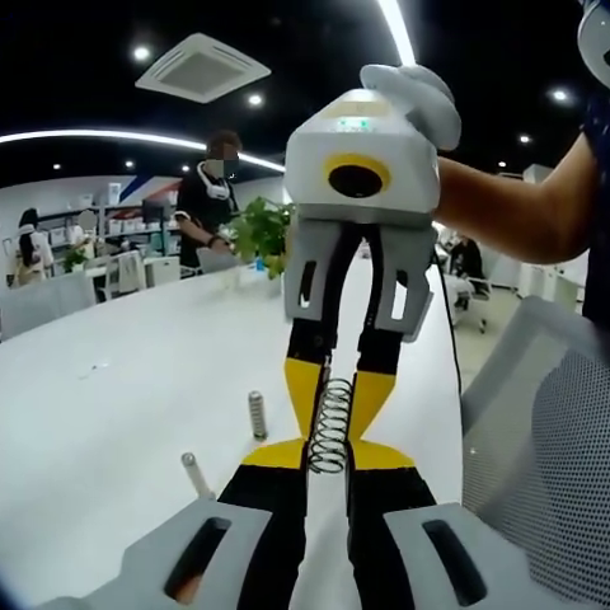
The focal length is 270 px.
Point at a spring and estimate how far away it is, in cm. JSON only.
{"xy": [328, 444], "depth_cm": 13.3}
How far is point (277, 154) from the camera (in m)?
4.453
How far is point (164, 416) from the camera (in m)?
0.269
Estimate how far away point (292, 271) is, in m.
0.150
